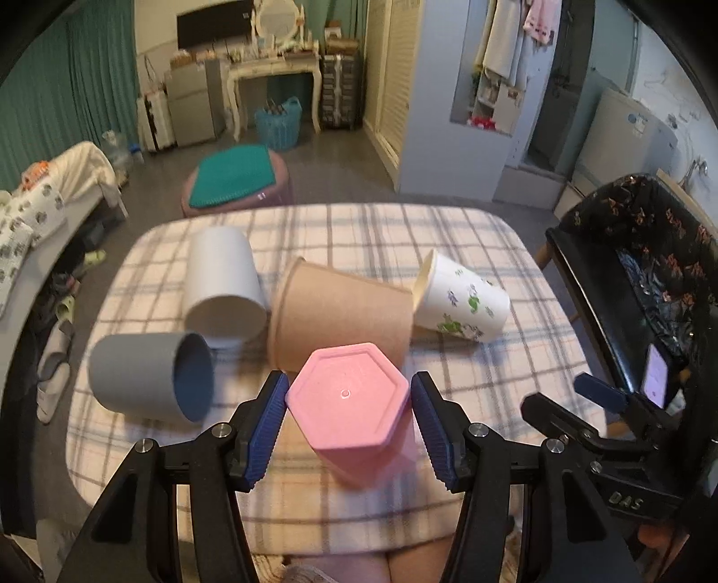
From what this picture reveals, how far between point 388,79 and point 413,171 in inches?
30.01

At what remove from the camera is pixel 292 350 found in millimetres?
172

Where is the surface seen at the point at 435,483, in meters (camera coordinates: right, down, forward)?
(0.065, 0.133, 0.171)

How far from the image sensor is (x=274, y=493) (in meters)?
0.163

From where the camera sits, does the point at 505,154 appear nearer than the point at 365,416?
No

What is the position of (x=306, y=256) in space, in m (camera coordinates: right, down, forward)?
(-0.048, -0.058, 0.308)

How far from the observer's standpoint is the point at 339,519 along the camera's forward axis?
154 millimetres

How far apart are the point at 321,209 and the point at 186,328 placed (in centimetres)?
24.7

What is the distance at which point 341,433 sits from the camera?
104 millimetres

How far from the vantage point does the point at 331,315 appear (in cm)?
17.1

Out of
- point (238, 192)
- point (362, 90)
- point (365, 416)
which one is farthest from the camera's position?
point (362, 90)

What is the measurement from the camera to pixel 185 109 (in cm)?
161.9

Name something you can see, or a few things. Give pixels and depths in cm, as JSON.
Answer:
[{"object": "pink cup", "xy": [355, 413], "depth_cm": 11.0}, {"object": "plaid-covered worktop", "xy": [471, 233], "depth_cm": 35.1}]

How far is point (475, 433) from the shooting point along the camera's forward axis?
7.1 centimetres

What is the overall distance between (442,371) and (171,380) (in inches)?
8.35

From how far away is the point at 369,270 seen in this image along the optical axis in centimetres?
29.8

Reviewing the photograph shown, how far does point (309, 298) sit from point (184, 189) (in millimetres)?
555

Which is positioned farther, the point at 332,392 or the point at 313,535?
the point at 313,535
